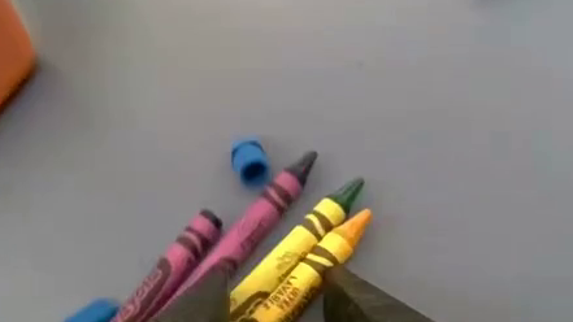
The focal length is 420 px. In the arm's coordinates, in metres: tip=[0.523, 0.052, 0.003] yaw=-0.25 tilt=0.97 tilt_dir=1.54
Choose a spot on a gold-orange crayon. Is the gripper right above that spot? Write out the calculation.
Gold-orange crayon: at (311, 275)
Spot straight below the gripper: (283, 288)
Gap right in the image ≈ 0.008 m
Gap up in the image ≈ 0.003 m
Image right, in the arm's axes = (cos(yaw), sin(yaw)) = (cos(-0.25), sin(-0.25)) = (0.969, -0.247)
Image up, in the arm's axes = (-sin(yaw), cos(yaw)) = (0.247, 0.969)
Move = gap right × image right + gap up × image up = 0.008 × (0.969, -0.247) + 0.003 × (0.247, 0.969) = (0.008, 0.001) m
Goal = tip + move = (0.523, 0.052) + (0.008, 0.001) = (0.531, 0.053) m
Distance to move = √(0.008² + 0.001²) = 0.008 m
Lined up (within 0.02 m)? 0.008 < 0.02, so yes
